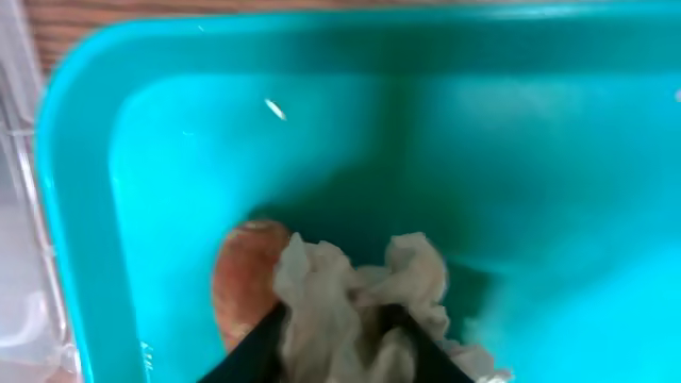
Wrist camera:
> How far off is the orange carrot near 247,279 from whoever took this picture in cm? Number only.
10.0
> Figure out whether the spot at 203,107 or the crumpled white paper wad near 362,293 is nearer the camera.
crumpled white paper wad near 362,293
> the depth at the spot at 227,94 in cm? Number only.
10.7
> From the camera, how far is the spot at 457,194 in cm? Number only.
10.1
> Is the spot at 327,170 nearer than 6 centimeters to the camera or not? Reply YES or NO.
NO
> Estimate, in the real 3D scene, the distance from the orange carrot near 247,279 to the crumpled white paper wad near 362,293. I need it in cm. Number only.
3.5
